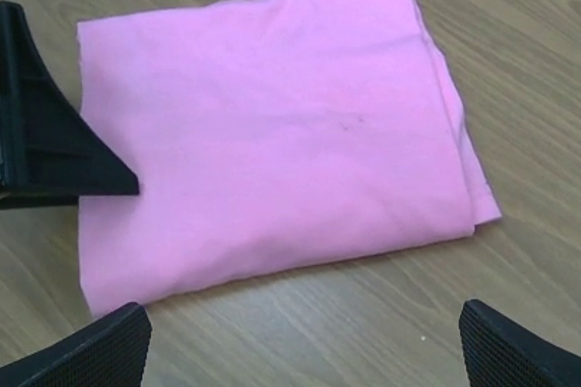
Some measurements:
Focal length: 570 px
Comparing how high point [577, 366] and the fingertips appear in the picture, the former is lower.
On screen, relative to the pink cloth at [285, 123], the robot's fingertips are lower.
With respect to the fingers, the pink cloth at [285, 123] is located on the left.
